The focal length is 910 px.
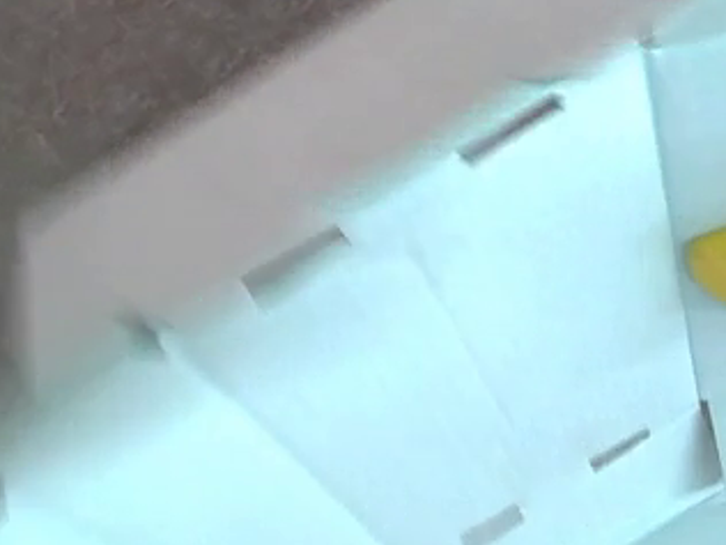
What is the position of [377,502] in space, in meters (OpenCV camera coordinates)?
(0.004, 0.058, 0.229)

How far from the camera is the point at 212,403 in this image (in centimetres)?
17.9

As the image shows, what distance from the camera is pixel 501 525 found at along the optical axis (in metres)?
0.261

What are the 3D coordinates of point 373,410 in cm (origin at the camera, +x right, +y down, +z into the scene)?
(0.2, 3.1, 20.3)

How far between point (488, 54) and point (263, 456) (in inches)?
3.81

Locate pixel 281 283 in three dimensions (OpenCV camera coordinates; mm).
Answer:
(-15, 2, 164)

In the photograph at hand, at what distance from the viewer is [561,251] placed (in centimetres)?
19.2

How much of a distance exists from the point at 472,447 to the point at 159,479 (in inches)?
3.22

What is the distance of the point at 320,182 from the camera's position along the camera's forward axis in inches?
6.58

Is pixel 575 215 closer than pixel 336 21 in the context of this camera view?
Yes

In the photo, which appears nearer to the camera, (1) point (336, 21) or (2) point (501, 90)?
(2) point (501, 90)

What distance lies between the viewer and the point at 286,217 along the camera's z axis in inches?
6.49

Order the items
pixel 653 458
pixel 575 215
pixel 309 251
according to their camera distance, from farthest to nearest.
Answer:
pixel 653 458
pixel 575 215
pixel 309 251

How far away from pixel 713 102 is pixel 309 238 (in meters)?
0.081

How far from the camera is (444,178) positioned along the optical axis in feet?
0.537

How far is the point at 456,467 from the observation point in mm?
232

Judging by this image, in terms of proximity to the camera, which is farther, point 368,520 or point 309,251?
point 368,520

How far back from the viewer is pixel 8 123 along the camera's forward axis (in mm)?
320

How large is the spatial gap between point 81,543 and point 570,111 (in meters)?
0.130

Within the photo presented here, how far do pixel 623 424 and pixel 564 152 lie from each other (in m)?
0.106

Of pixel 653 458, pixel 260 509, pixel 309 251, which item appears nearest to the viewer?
pixel 309 251

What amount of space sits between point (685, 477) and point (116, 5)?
0.895 ft

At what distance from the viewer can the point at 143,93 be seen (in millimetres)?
353
